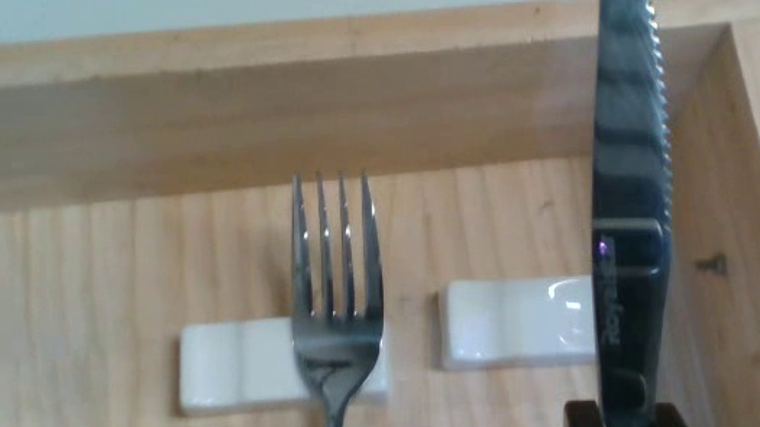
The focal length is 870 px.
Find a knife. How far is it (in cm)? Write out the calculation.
Pixel: (631, 175)
Edges: (592, 219), (670, 219)
Size in the image = 670 - 592 = 78 px
True size: about 1.4 cm
Depth = focal length * true size / size in the image = 870 * 1.4 / 78 = 15.6 cm
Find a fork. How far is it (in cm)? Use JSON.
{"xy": [336, 346], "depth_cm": 31.1}
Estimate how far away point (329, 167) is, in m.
0.340
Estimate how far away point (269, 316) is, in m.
0.336
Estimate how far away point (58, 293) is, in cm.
33.2
